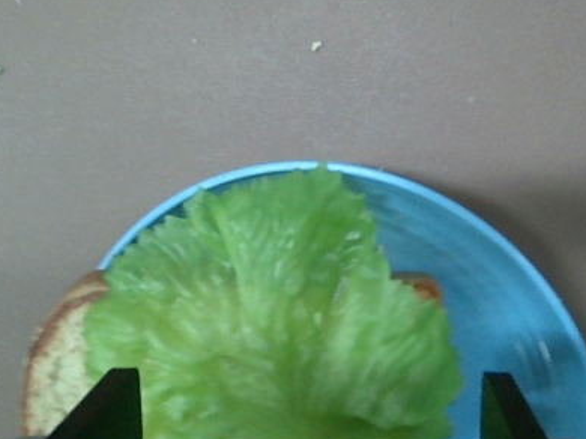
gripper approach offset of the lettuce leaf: 22mm
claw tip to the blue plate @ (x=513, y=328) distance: 73mm
